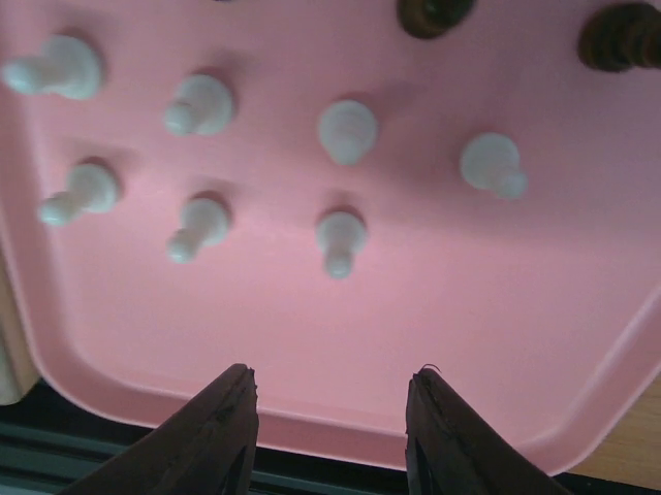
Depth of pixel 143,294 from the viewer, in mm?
~148 millimeters
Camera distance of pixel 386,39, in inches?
~4.0 inches
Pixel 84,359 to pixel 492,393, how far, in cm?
~16.7 centimeters
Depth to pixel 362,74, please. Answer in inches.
~4.2 inches
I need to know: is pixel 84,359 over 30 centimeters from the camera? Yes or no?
no
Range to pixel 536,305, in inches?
~5.5 inches
